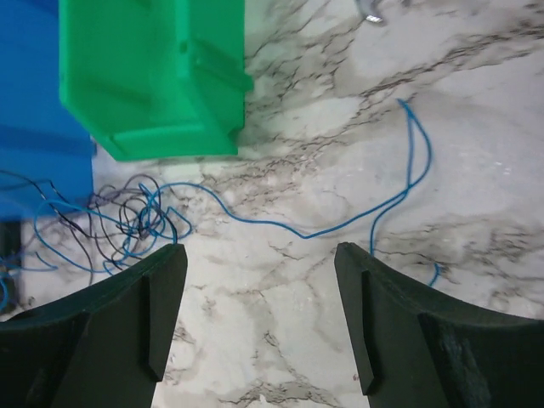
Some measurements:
Would cropping away the right half of the photo leave the part of the blue bin at [44, 144] in it?
A: no
B: yes
-> B
Suppose the image is cut in two down the middle and only the right piece is saved. Is the part of the blue bin at [44, 144] in the saved piece?
A: no
B: yes
-> A
As a diptych made by cutting this image in two, which panel shows the green bin at [155, 82], right or left?
A: right
B: left
-> B
